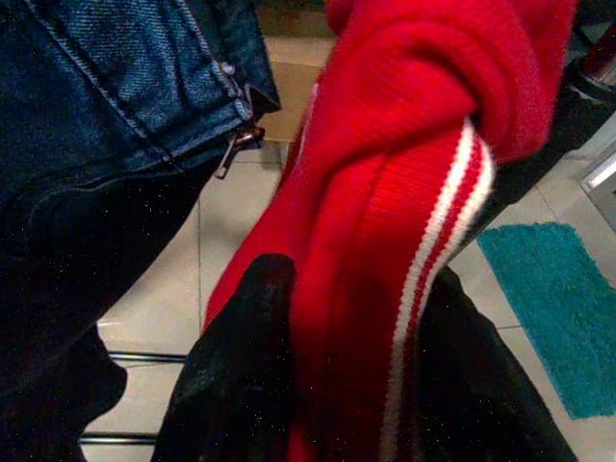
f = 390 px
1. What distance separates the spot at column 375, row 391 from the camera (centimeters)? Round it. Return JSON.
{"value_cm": 7}
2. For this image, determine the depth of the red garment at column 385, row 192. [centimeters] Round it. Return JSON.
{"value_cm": 6}
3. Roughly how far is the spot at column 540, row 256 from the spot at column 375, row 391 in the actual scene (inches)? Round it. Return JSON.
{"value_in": 42}
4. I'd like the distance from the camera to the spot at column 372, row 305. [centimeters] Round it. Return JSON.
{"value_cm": 7}
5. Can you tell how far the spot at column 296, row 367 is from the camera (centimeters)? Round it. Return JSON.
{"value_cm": 7}
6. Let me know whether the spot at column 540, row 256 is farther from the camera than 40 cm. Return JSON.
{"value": true}
